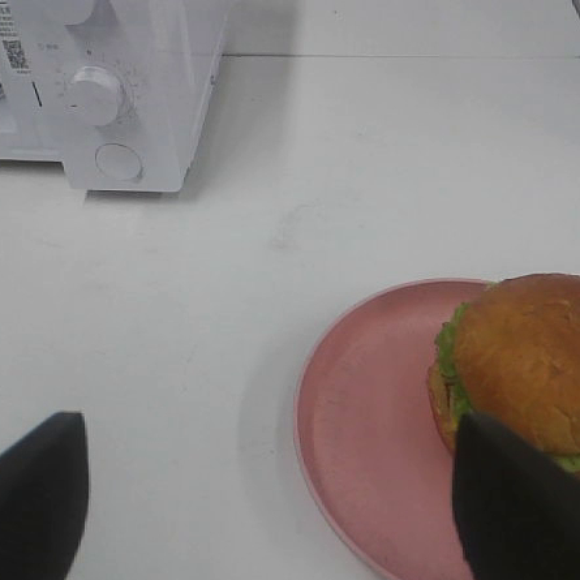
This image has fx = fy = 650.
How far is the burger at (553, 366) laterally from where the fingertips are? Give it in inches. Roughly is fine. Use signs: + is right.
5
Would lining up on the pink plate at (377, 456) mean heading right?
yes
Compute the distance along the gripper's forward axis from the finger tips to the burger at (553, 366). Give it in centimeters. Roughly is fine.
17
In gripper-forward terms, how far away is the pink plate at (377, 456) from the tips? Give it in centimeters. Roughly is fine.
21
